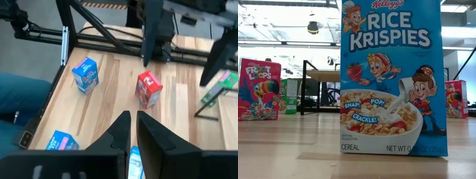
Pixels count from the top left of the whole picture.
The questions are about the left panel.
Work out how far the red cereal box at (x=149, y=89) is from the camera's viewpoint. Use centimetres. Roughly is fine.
Looks like 48 centimetres.
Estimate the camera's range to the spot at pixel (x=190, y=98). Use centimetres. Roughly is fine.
It's roughly 61 centimetres from the lens.
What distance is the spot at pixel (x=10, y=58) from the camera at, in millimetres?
Its depth is about 1820 millimetres.
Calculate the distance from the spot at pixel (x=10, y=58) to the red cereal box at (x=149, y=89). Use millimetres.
They're about 1925 millimetres apart.
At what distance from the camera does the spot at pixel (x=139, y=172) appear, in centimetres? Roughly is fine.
About 41 centimetres from the camera.
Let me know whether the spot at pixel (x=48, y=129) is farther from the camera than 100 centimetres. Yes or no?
No
